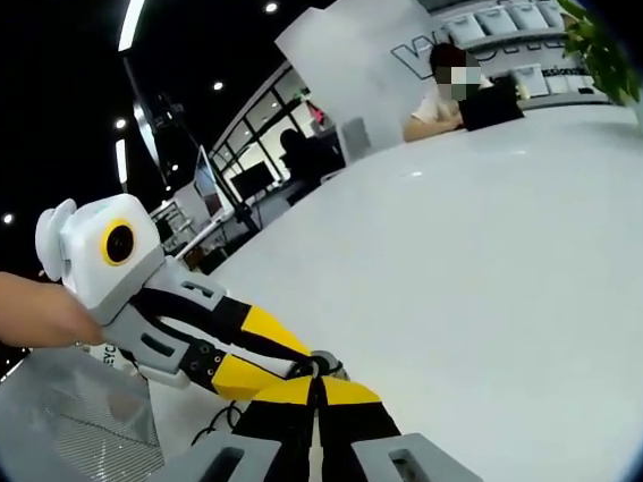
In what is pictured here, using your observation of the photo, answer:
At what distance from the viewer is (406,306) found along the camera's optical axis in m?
0.167

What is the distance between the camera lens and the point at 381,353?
140 mm

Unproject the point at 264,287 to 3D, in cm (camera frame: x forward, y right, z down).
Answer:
(33.7, -8.2, 6.7)

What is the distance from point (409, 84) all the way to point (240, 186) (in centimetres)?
206.1

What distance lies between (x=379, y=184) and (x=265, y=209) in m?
1.724

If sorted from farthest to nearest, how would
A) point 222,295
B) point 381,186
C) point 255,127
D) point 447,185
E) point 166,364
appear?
point 255,127, point 381,186, point 447,185, point 222,295, point 166,364

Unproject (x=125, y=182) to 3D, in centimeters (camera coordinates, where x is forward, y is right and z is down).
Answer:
(263.5, -292.2, -94.8)

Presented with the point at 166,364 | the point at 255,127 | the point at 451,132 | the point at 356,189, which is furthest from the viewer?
the point at 255,127

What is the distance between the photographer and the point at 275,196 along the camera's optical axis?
2176 mm

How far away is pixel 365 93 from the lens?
207.0cm

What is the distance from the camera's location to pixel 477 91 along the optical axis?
0.507 metres

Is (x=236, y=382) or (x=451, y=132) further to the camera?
(x=451, y=132)

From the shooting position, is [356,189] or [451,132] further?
[451,132]

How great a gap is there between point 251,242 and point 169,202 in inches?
175.30

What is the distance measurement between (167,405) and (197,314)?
161 millimetres

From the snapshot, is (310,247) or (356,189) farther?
(356,189)

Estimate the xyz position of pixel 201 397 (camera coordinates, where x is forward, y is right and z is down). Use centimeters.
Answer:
(17.4, -11.6, 15.0)

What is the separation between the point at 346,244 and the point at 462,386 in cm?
24.8

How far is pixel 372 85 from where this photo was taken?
1.987 m

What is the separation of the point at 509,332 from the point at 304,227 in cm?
45.6

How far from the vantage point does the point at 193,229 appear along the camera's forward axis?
4.164 m

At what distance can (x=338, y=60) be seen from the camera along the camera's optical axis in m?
1.942

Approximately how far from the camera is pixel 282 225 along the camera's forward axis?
668 millimetres
